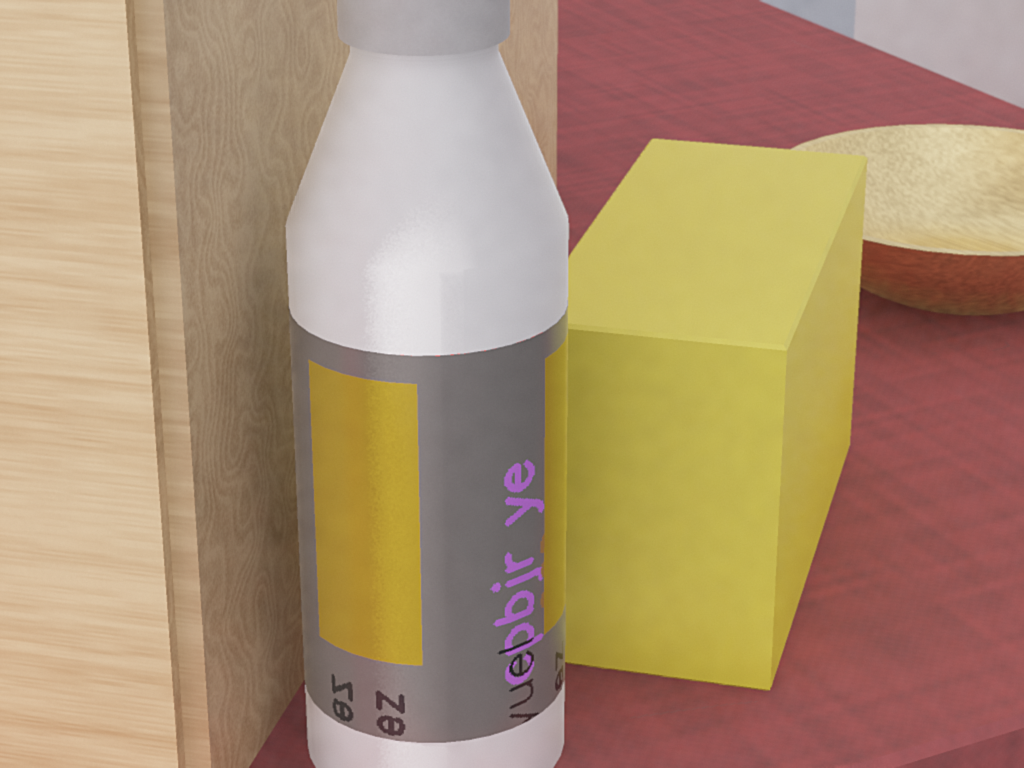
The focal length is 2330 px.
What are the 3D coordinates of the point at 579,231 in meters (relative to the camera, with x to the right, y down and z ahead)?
(0.021, -0.048, 0.734)

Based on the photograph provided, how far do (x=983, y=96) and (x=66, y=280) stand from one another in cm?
54.2

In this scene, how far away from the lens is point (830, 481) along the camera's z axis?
0.552 metres

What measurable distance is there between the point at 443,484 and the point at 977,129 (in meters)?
0.368

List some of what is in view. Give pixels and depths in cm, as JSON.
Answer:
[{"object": "box", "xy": [707, 404], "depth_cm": 45.8}]

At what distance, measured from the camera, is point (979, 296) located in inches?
25.38

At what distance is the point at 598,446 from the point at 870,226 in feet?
0.896

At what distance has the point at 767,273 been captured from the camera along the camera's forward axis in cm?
48.4

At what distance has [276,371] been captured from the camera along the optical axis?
44.8cm

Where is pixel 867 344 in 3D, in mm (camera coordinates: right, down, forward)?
(99, -11, 649)

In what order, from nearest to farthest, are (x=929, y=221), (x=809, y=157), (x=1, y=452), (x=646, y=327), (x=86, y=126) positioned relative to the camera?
(x=86, y=126)
(x=1, y=452)
(x=646, y=327)
(x=809, y=157)
(x=929, y=221)

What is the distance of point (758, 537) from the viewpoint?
18.35 inches

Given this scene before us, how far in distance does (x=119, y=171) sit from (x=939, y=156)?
40.2 centimetres

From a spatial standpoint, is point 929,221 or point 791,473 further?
point 929,221

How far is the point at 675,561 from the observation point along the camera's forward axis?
18.63 inches

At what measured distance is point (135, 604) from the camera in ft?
1.372

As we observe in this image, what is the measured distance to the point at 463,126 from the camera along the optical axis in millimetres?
398

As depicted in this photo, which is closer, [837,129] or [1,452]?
[1,452]
